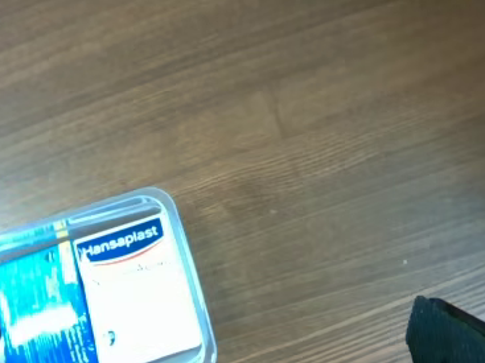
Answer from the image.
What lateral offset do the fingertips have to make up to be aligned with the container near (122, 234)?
Roughly 7.6 centimetres to the left.
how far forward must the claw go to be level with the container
Close to 21.8 centimetres.
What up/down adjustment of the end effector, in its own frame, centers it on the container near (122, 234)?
Move 12.9 centimetres down.
